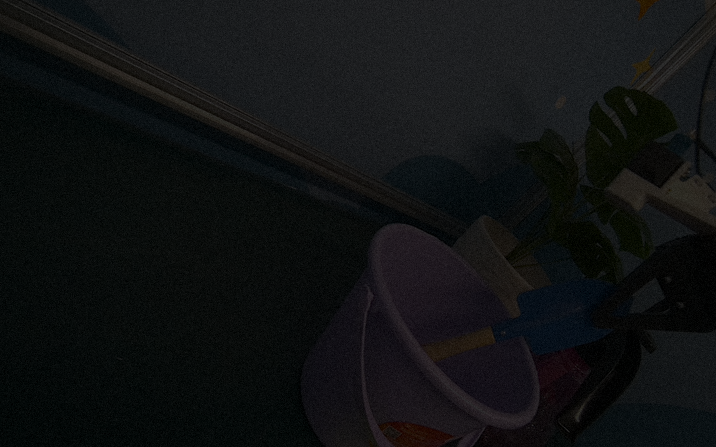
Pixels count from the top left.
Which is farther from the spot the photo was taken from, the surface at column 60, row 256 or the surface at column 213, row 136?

The surface at column 213, row 136.

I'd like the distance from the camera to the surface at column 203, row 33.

Roughly 47.1 cm.

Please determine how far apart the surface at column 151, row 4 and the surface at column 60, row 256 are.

Roughly 28.8 cm.

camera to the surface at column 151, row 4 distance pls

Roughly 44.2 cm.

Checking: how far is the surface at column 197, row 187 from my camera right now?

Roughly 45.8 cm.

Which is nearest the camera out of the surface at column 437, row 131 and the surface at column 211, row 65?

The surface at column 211, row 65.

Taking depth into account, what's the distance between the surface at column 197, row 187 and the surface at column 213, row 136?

Roughly 9.7 cm.

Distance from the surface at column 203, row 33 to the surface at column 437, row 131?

Roughly 38.1 cm.

